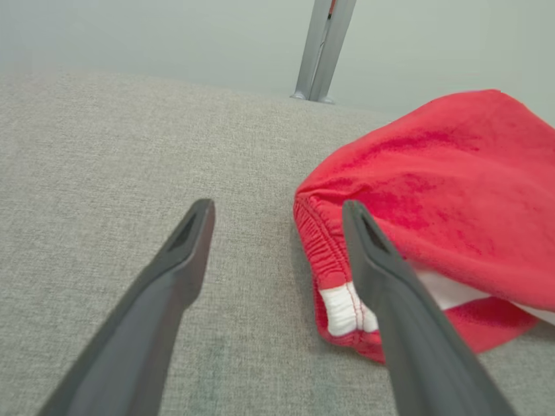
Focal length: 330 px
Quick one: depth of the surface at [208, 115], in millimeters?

301 millimeters

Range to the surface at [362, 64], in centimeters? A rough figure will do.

66 centimeters

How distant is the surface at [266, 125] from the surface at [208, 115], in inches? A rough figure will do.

2 inches

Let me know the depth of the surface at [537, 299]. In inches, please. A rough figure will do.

6 inches

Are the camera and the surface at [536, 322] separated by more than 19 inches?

no

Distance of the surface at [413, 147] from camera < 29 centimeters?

yes

